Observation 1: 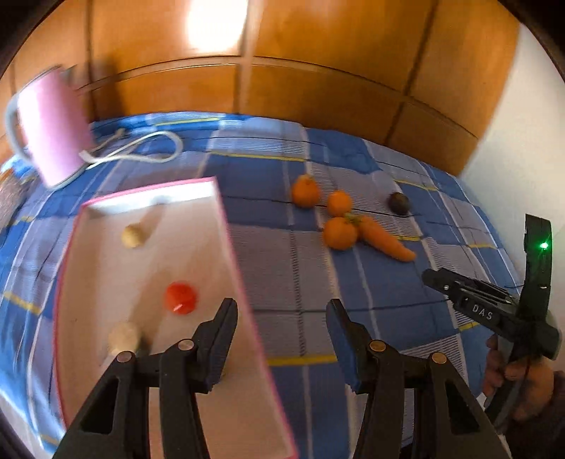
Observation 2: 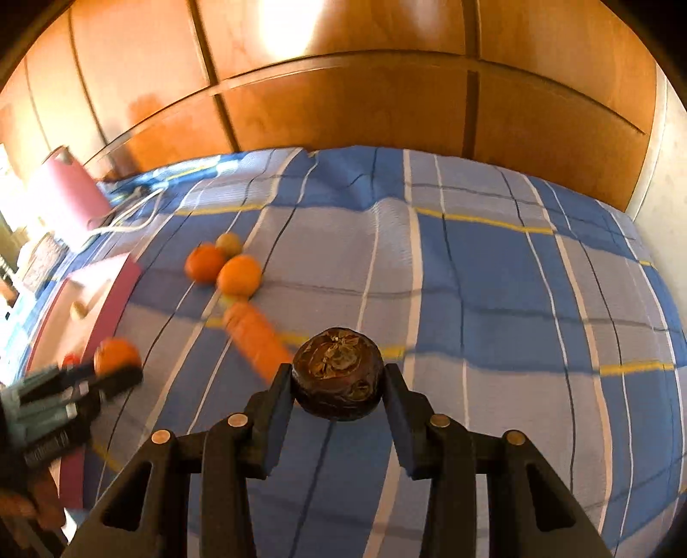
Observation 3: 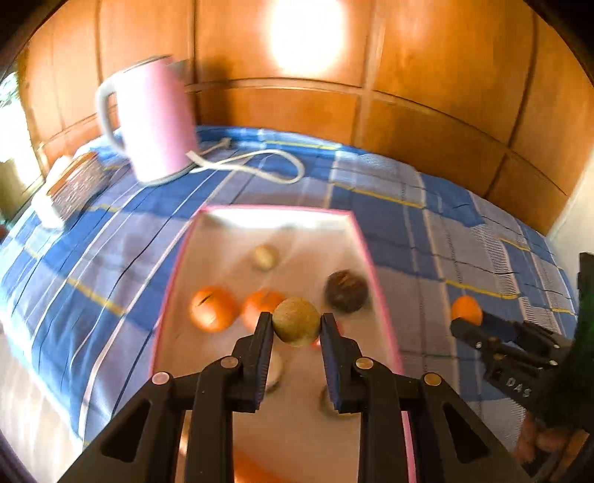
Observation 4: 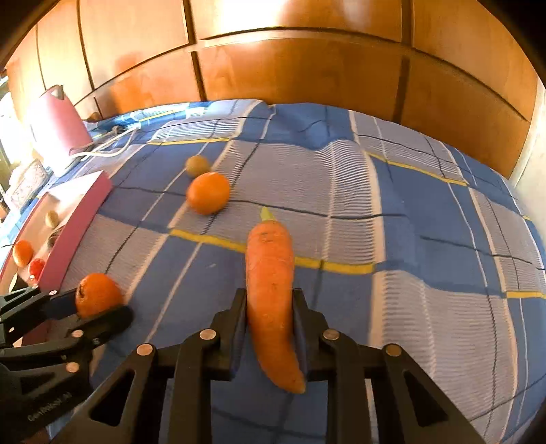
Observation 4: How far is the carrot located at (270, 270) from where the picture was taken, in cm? 11.1 cm.
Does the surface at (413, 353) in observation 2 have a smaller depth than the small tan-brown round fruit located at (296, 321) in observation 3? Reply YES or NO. NO.
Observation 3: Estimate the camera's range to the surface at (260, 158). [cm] 42.1 cm.
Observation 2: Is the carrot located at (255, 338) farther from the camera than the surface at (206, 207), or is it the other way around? The surface at (206, 207).
